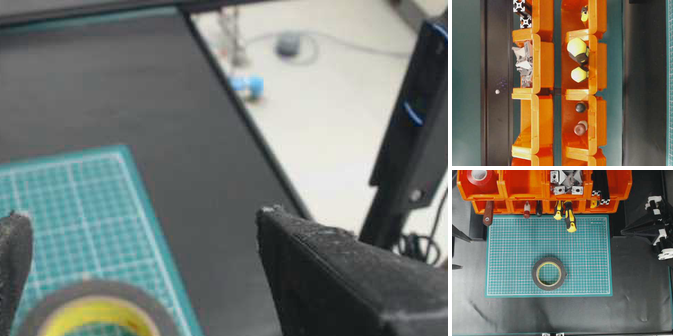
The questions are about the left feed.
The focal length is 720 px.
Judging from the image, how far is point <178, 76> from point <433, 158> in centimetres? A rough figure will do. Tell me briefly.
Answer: approx 36 cm
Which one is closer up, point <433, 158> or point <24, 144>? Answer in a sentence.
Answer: It looks like point <433, 158> is nearer.
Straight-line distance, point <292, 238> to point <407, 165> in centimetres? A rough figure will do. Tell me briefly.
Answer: Looks like 34 cm.
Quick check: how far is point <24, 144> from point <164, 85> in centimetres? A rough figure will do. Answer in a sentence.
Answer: I get 16 cm.
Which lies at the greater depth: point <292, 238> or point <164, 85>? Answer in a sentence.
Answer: Point <164, 85> lies farther out.
